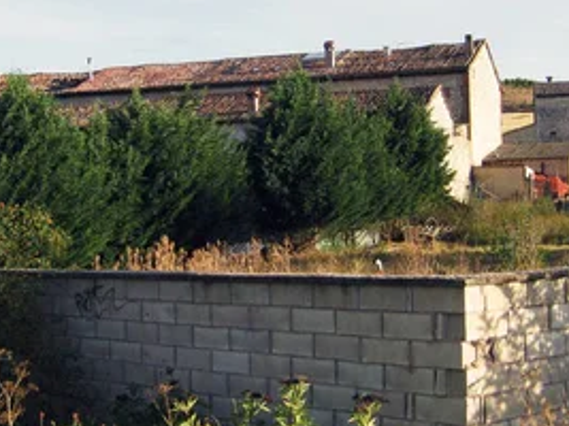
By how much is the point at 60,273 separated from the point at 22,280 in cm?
35

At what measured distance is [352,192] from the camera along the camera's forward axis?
99.1ft

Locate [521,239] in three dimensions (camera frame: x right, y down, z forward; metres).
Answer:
(3.36, 0.38, 16.23)

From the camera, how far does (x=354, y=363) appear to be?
7.88 m

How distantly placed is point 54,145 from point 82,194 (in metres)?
1.23

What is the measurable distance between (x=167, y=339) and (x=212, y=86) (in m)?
39.1

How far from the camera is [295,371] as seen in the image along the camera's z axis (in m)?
8.29

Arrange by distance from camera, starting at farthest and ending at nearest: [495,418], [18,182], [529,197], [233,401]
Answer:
[529,197]
[18,182]
[233,401]
[495,418]

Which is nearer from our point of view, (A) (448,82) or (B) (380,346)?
(B) (380,346)

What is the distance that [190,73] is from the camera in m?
49.1

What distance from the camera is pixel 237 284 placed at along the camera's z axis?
342 inches

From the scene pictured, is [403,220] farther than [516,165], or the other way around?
[516,165]

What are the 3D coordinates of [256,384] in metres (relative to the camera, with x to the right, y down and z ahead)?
(-0.21, 1.30, 8.57)

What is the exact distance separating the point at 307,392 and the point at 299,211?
70.2 feet

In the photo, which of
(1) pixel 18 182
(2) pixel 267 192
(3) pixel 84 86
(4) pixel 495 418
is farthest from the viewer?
(3) pixel 84 86

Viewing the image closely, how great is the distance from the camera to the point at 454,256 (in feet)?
59.6

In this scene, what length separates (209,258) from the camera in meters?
13.2

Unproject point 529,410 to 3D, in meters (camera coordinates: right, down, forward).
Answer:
(1.60, 1.29, 7.49)

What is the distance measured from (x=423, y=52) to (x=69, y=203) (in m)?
27.8

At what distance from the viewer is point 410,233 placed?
20.9m

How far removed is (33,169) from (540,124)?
170 feet

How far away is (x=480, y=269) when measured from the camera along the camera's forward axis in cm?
1328
